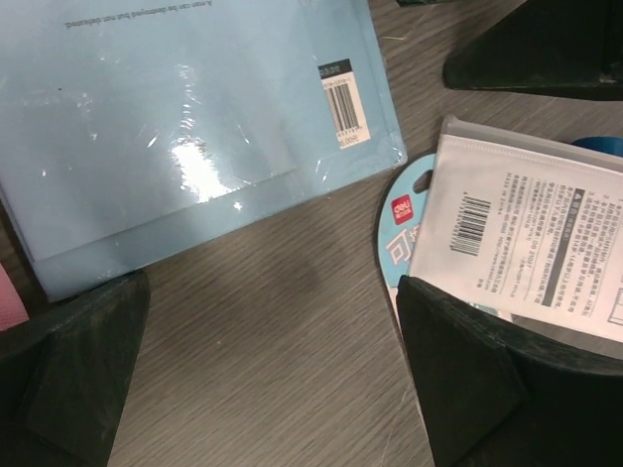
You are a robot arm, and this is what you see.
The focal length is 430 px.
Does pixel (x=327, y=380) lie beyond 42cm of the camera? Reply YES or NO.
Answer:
NO
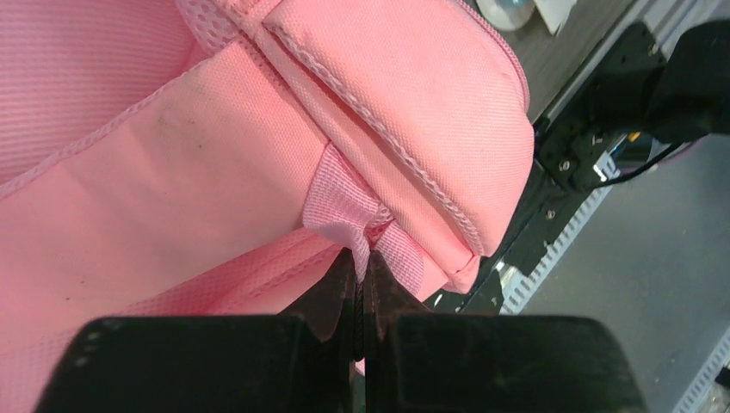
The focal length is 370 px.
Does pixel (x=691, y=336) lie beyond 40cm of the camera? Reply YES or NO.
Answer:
YES
